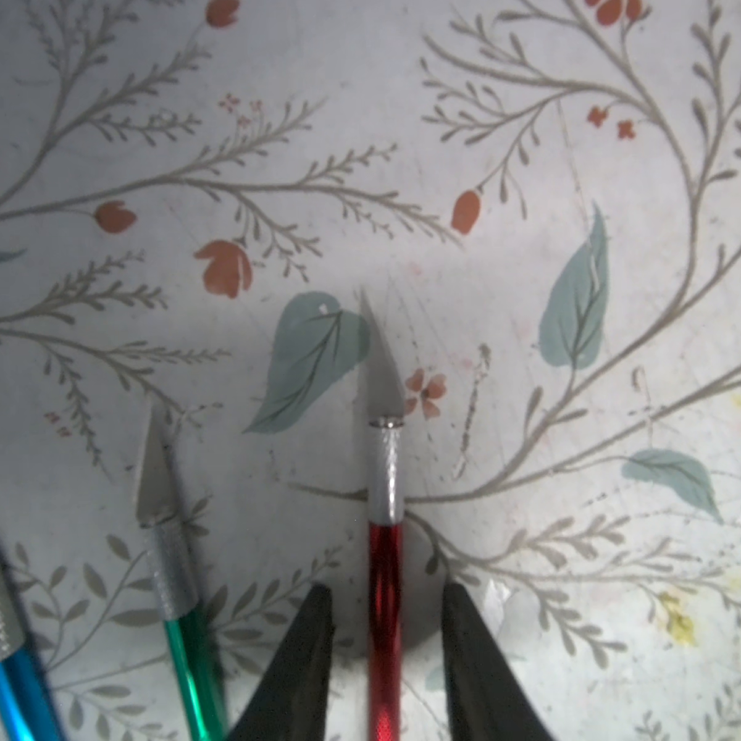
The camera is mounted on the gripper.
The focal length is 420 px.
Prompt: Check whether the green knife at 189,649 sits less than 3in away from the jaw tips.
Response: Yep.

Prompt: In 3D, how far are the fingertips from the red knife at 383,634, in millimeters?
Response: The gap is 6mm.

